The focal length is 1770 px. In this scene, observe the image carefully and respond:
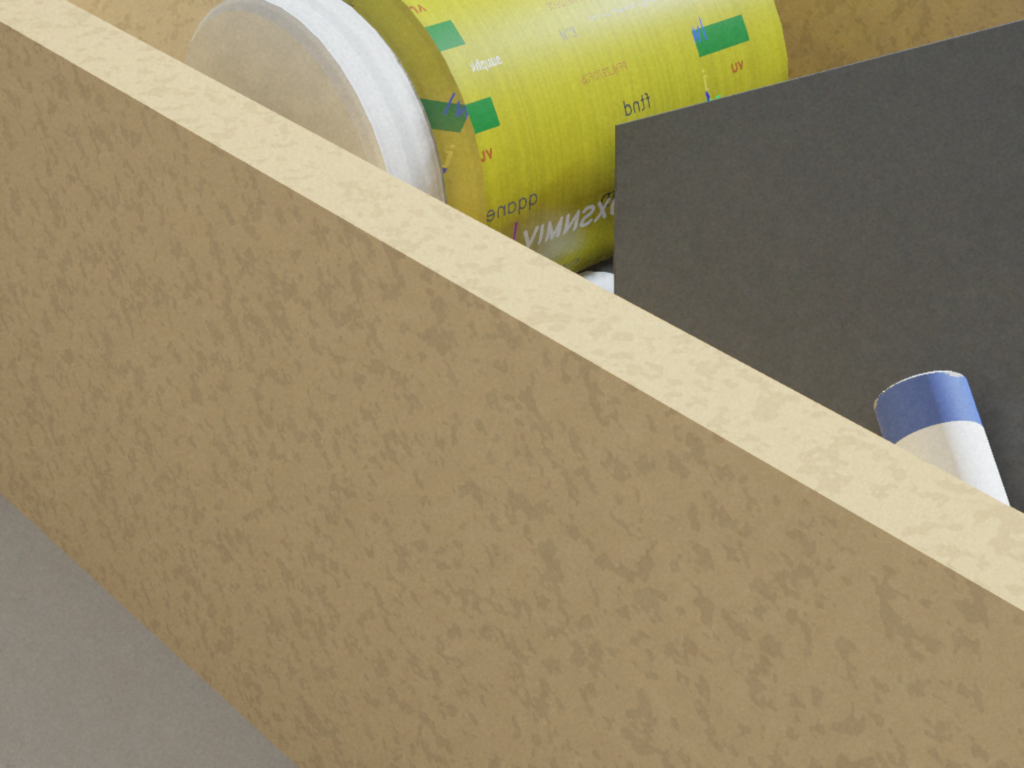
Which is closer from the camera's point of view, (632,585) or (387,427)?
(632,585)

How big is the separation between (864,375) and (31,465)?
0.18 m

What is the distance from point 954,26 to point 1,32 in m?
0.20

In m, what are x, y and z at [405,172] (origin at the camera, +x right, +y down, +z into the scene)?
(-0.018, -0.036, 0.305)

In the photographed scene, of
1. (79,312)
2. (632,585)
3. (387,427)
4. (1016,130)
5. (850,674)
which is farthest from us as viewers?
(79,312)

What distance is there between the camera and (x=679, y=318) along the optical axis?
0.30 m

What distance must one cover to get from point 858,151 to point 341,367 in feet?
0.33

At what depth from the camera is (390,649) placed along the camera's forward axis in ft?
0.92

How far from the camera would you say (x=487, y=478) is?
241 millimetres

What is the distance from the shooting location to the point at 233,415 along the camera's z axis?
0.29 meters

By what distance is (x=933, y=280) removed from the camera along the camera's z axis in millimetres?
282

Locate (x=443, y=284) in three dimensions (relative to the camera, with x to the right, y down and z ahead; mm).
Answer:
(-9, -13, 233)

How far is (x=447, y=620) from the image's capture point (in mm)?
263

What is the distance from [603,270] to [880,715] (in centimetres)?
16.5

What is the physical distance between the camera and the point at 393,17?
1.025ft

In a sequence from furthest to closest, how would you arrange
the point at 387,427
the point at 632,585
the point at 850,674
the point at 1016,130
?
the point at 1016,130 > the point at 387,427 > the point at 632,585 > the point at 850,674

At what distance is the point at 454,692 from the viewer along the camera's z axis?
26.9 centimetres

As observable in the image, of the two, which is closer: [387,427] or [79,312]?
[387,427]

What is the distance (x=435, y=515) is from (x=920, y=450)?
2.79 inches

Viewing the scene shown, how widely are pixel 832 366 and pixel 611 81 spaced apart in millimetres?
78

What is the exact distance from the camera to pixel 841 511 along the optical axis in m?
0.19

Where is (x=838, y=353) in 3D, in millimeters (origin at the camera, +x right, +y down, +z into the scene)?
(52, -5, 284)
